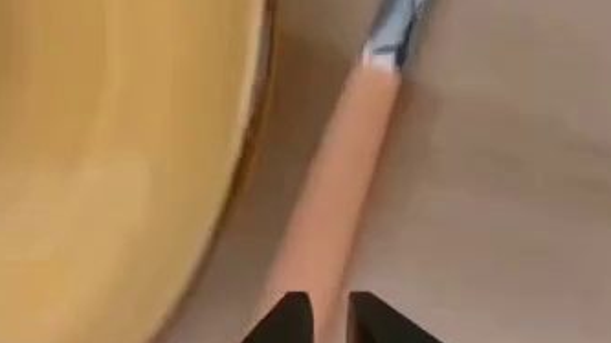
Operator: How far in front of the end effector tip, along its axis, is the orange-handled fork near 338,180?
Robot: In the gripper's forward direction, the gap from the tips to the orange-handled fork near 338,180 measures 3.2cm.
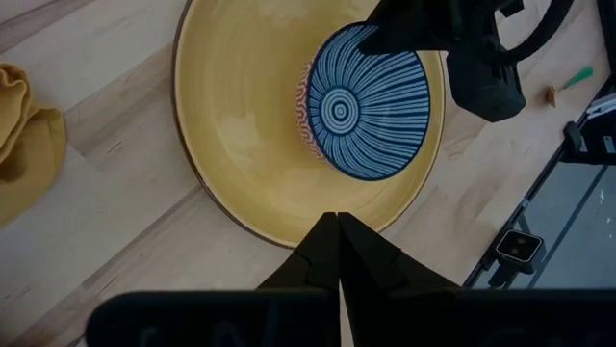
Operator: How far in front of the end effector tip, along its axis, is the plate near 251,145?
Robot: In the gripper's forward direction, the gap from the tips to the plate near 251,145 measures 15.4cm.
